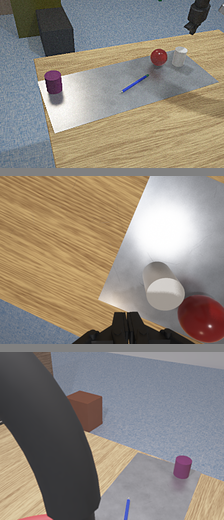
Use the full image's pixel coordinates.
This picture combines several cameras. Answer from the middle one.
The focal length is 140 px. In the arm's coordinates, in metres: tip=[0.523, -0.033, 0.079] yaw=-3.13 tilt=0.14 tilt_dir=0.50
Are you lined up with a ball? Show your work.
Ball: pixel (202, 318)
Going straight down, the gripper lands at: (128, 271)
Gap right in the image ≈ 0.085 m
Gap up in the image ≈ -0.035 m
Image right, in the arm's axes = (cos(yaw), sin(yaw)) = (cos(-3.13), sin(-3.13)) = (-1.000, -0.012)
Image up, in the arm's axes = (-sin(yaw), cos(yaw)) = (0.012, -1.000)
Move = gap right × image right + gap up × image up = 0.085 × (-1.000, -0.012) + (-0.035) × (0.012, -1.000) = (-0.085, 0.034) m
Goal = tip + move = (0.523, -0.033) + (-0.085, 0.034) = (0.438, 0.001) m
Distance to move = √((-0.085)² + 0.034²) = 0.092 m
Lined up (within 0.02 m)? 0.092 ≥ 0.02, so no
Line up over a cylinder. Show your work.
Cylinder: pixel (162, 287)
Going straight down, the gripper lands at: (128, 271)
Gap right in the image ≈ 0.037 m
Gap up in the image ≈ 0.006 m (as if seen from straight overhead; perspective puts the point's pixel below the landing spot)
Image right, in the arm's axes = (cos(yaw), sin(yaw)) = (cos(-3.13), sin(-3.13)) = (-1.000, -0.012)
Image up, in the arm's axes = (-sin(yaw), cos(yaw)) = (0.012, -1.000)
Move = gap right × image right + gap up × image up = 0.037 × (-1.000, -0.012) + 0.006 × (0.012, -1.000) = (-0.037, -0.006) m
Goal = tip + move = (0.523, -0.033) + (-0.037, -0.006) = (0.486, -0.039) m
Distance to move = √((-0.037)² + (-0.006)²) = 0.037 m
Lined up before moving (within 0.02 m)? 0.037 ≥ 0.02, so no
